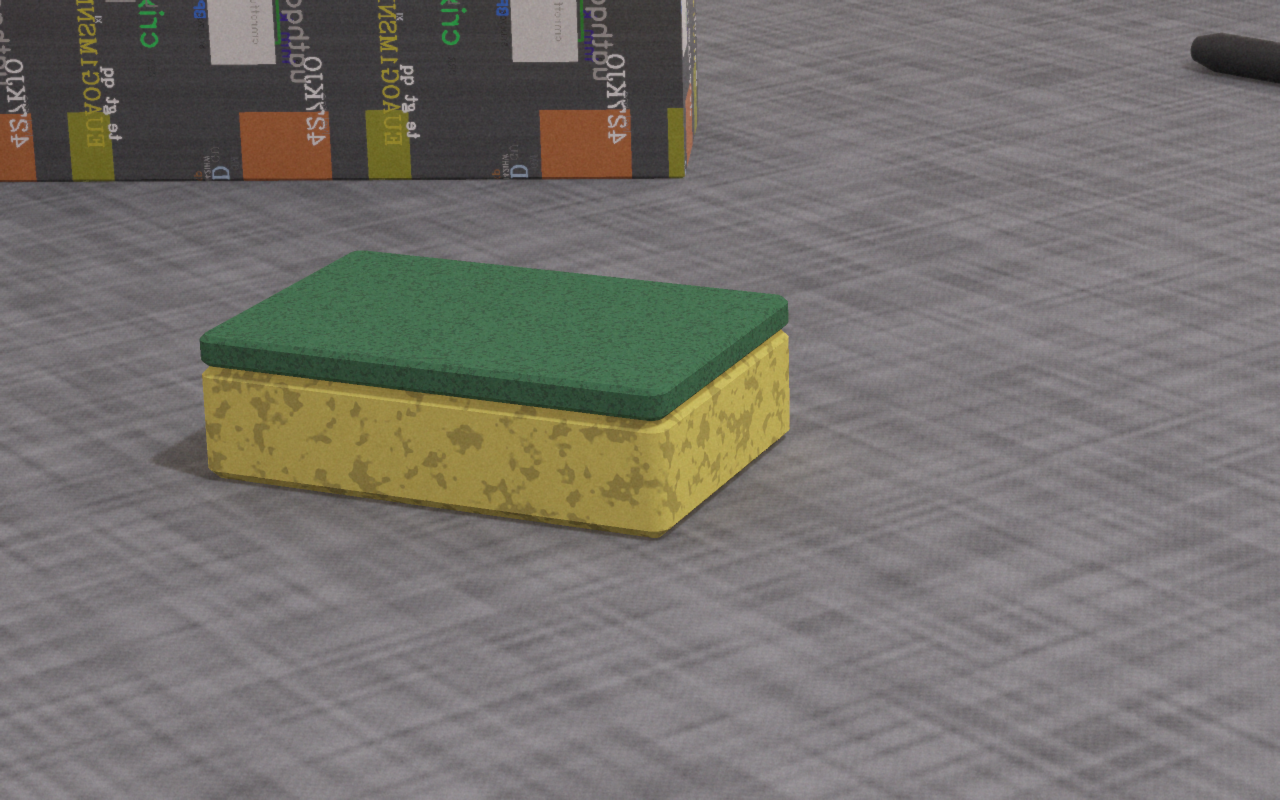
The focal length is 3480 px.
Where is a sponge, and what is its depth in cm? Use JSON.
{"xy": [499, 390], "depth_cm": 62.9}
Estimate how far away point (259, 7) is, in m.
0.854
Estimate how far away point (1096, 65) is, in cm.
96.3
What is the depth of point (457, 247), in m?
0.808
